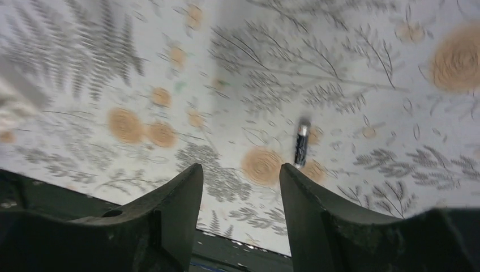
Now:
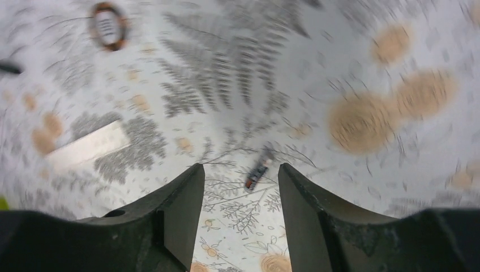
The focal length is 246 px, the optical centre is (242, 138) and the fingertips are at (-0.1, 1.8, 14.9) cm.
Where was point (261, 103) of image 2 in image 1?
out of view
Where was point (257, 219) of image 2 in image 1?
[282, 106]
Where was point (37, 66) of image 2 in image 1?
out of view
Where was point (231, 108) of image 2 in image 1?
out of view
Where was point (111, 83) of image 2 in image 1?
out of view
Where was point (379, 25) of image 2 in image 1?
out of view
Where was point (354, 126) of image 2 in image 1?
[461, 59]
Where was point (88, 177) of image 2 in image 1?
out of view
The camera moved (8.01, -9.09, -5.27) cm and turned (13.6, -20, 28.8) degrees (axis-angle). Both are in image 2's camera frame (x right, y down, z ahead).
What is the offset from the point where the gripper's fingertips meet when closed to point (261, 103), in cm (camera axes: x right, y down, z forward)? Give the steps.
Same point in image 1: out of view, so can't triangulate
Depth by eye ≈ 19.6 cm
Right of the camera = (x - centre x) · depth / focal length = (261 - 242) · 19.6 / 246 = 1.5 cm
Down from the camera = (y - centre y) · depth / focal length = (103 - 138) · 19.6 / 246 = -2.8 cm
Offset = (right, down, depth) - fingertips = (1.5, -2.8, 19.6) - (-0.1, 1.8, 14.9) = (1.6, -4.6, 4.7) cm
Would the fingertips close on that exact spot? no
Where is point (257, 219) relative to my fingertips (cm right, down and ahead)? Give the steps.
Same point in image 1: (282, 106)
Lens distortion: small
Corrected for the turn = (282, 106) rotated by (-13.6, 20, -28.8) degrees = (366, 123)
Disparity in x = 366 - 257 = 109 px
Pixels from centre = 366 - 242 = 124 px
Depth = (focal length · move right - pixels from centre · move ahead) / disparity = (246 · 8.01 - 124 · (-5.27)) / 109 = (1970.46 - (-653.48)) / 109 = 2623.94 / 109 = 24.1 cm
Right of the camera = (x - centre x) · depth / focal length = (257 - 242) · 24.1 / 246 = 1.5 cm
Down from the camera = (y - centre y) · depth / focal length = (219 - 138) · 24.1 / 246 = 7.9 cm
Offset = (right, down, depth) - fingertips = (1.5, 7.9, 24.1) - (-0.1, 1.8, 14.9) = (1.6, 6.1, 9.2) cm
Would the fingertips close on that exact spot? no
